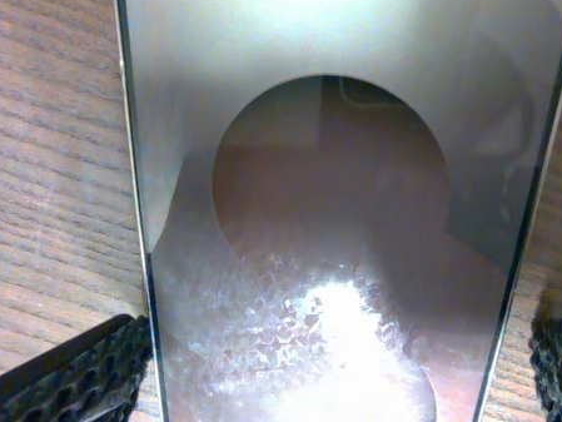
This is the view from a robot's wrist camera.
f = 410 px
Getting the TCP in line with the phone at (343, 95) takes 0 centimetres to the right and 6 centimetres up.
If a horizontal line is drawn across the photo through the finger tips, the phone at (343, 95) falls above it.
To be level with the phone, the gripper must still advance 1 centimetre.
